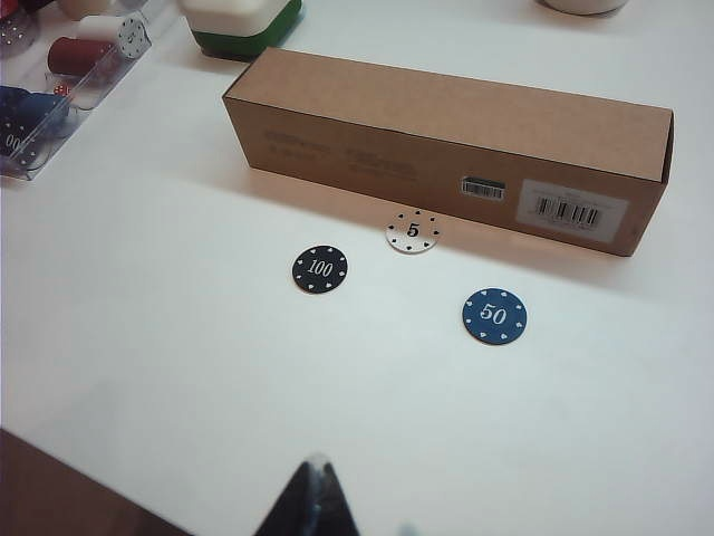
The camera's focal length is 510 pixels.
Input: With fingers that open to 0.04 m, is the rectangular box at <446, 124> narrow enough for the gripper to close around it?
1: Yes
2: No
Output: 2
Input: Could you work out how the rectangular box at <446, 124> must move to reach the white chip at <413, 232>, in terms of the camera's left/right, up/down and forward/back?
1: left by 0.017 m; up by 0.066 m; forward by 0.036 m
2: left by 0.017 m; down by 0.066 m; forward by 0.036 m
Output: 2
